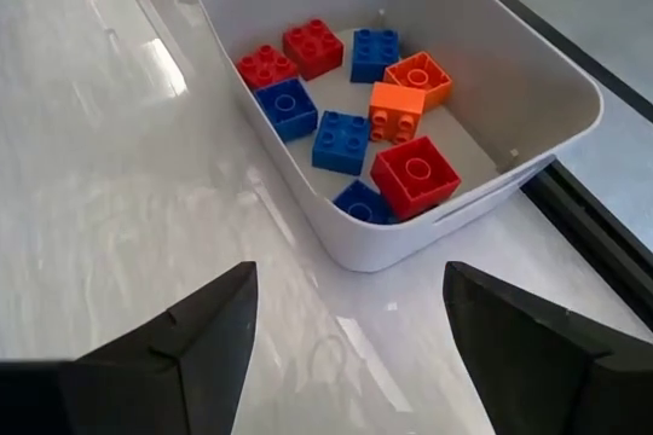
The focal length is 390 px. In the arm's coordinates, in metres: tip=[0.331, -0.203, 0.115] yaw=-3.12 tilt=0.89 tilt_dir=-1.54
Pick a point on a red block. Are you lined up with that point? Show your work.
Red block: pixel (415, 177)
Spot straight below the gripper: (334, 360)
Error right in the picture ~ 0.041 m
Error up in the picture ~ 0.076 m
Picture right, in the arm's axes = (cos(yaw), sin(yaw)) = (cos(-3.12), sin(-3.12)) = (-1.000, -0.022)
Picture up, in the arm's axes = (-sin(yaw), cos(yaw)) = (0.022, -1.000)
Move = error right * picture right + error up * picture up = 0.041 * (-1.000, -0.022) + 0.076 * (0.022, -1.000) = (-0.039, -0.077) m
New position = tip + move = (0.331, -0.203) + (-0.039, -0.077) = (0.292, -0.280) m
Distance to move = sqrt((-0.039)**2 + (-0.077)**2) = 0.086 m
Lined up (within 0.02 m)? 0.086 >= 0.02, so no
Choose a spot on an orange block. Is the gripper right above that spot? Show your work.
Orange block: pixel (397, 103)
Spot straight below the gripper: (334, 360)
Error right in the picture ~ 0.041 m
Error up in the picture ~ 0.139 m
Picture right, in the arm's axes = (cos(yaw), sin(yaw)) = (cos(-3.12), sin(-3.12)) = (-1.000, -0.022)
Picture up, in the arm's axes = (-sin(yaw), cos(yaw)) = (0.022, -1.000)
Move = error right * picture right + error up * picture up = 0.041 * (-1.000, -0.022) + 0.139 * (0.022, -1.000) = (-0.038, -0.140) m
New position = tip + move = (0.331, -0.203) + (-0.038, -0.140) = (0.293, -0.343) m
Distance to move = sqrt((-0.038)**2 + (-0.140)**2) = 0.145 m
Lined up (within 0.02 m)? 0.145 >= 0.02, so no
